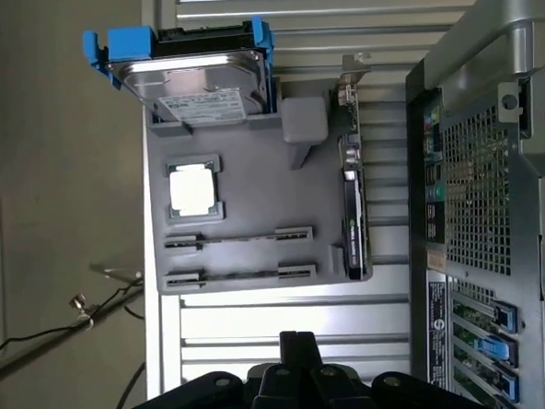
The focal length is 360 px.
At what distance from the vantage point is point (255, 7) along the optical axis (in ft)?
1.26

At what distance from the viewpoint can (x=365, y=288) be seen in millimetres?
369

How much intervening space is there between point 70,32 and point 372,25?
1320 mm

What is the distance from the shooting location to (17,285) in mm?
1266

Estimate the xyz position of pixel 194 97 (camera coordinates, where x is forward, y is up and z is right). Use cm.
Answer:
(27.6, 8.2, -6.0)

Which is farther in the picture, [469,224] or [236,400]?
[469,224]

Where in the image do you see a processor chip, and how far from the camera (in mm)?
(193,189), 352 mm

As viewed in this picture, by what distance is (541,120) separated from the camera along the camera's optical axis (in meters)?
0.22

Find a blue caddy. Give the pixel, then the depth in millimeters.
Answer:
(191, 75), 238 millimeters

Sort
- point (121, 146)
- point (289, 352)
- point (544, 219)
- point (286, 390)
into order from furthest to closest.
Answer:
point (121, 146)
point (544, 219)
point (289, 352)
point (286, 390)

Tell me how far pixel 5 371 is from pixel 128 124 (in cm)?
102.9

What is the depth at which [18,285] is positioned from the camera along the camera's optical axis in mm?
1266

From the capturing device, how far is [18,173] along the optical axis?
128.4cm

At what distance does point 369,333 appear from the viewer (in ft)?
1.21

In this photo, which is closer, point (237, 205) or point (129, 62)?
point (129, 62)

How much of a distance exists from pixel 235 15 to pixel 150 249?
262mm

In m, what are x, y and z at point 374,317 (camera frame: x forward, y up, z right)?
(0.368, -0.115, 0.103)

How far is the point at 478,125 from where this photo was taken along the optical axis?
0.26 m

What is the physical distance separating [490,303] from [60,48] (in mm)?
1536
